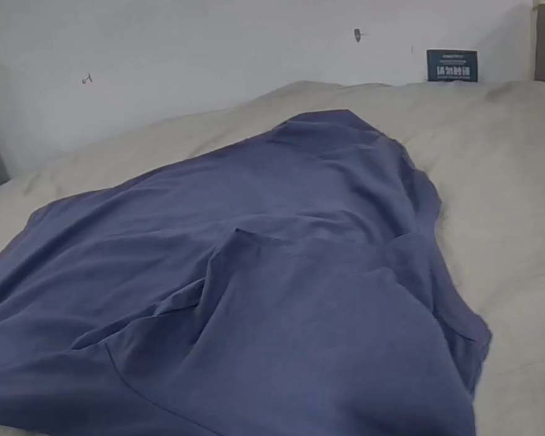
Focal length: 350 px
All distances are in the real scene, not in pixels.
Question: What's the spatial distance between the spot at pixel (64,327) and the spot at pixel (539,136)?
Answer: It comes to 64.3 centimetres.

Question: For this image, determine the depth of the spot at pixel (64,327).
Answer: 26.6 centimetres.

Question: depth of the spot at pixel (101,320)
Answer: 26.6 centimetres or so.

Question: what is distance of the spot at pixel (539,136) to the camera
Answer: About 43.2 centimetres.

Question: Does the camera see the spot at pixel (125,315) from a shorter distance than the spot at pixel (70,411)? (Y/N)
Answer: N

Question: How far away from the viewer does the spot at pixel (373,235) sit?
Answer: 27.5 centimetres.

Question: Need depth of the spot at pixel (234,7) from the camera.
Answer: Looks like 106.2 centimetres.

